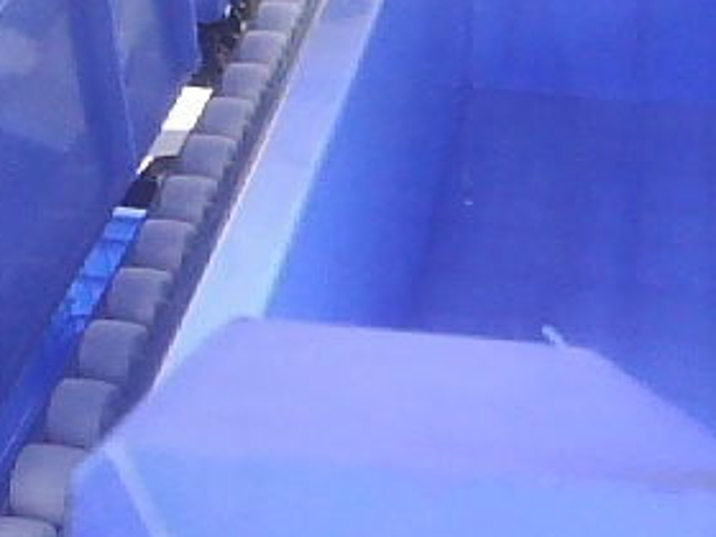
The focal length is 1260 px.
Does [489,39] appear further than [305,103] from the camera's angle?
Yes

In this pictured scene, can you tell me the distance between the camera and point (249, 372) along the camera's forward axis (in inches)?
3.63

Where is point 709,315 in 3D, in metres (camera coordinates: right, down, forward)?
(0.149, 0.020, 0.531)

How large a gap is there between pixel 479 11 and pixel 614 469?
1.936 ft

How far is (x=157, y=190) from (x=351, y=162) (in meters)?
0.252

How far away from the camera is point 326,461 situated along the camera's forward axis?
0.071m

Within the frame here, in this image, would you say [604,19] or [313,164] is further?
[604,19]

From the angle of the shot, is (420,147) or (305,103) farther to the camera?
(420,147)

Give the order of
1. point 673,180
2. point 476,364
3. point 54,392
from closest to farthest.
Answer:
point 476,364 → point 54,392 → point 673,180

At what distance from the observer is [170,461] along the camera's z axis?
0.236 ft

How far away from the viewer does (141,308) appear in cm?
53.3

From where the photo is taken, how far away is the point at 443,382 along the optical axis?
0.093 metres

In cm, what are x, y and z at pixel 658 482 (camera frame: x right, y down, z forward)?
(1.7, 1.2, 7.1)

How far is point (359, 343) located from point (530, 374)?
0.050 ft

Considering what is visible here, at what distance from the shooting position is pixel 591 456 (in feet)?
0.249

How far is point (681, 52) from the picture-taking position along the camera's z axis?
63.7cm

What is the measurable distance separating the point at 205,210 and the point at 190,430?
518 millimetres

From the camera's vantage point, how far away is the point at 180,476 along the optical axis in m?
0.071

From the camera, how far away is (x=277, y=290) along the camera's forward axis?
0.988ft

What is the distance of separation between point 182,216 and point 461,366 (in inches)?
19.31

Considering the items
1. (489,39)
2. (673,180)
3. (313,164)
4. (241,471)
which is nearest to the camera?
(241,471)

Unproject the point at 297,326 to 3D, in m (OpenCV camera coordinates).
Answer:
(-0.005, 0.005, 0.110)

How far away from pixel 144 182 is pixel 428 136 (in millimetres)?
153
